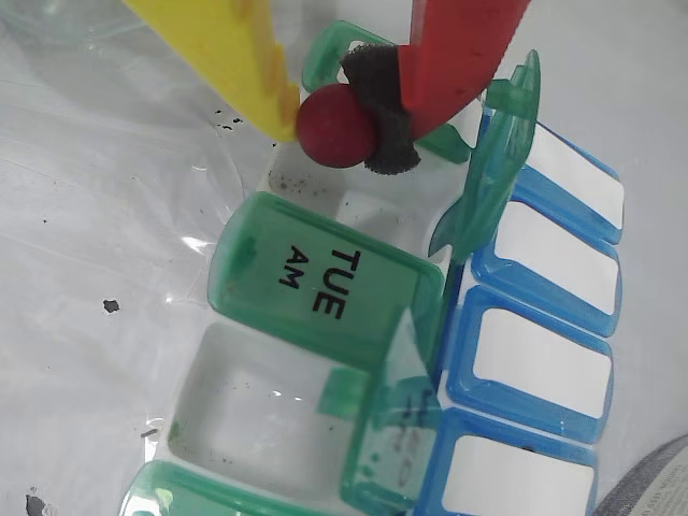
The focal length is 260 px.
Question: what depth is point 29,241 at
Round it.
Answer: 13 cm

